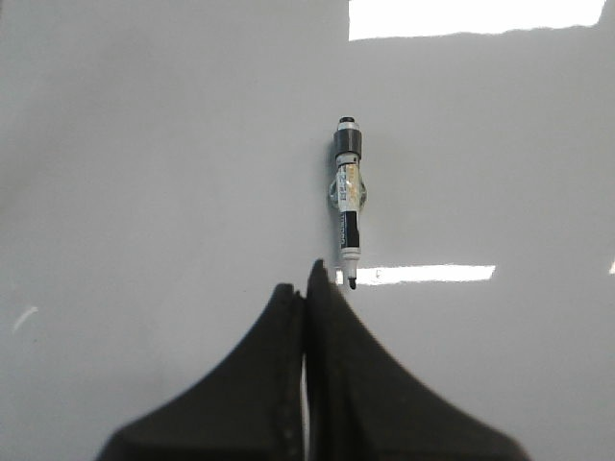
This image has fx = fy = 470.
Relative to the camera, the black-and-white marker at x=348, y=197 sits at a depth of 14in.
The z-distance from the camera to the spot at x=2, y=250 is 15in.
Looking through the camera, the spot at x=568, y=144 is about 15in away.
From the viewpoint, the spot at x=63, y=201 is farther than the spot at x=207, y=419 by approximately 12in.
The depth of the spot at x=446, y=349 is 14in.
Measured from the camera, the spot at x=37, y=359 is 14in away.
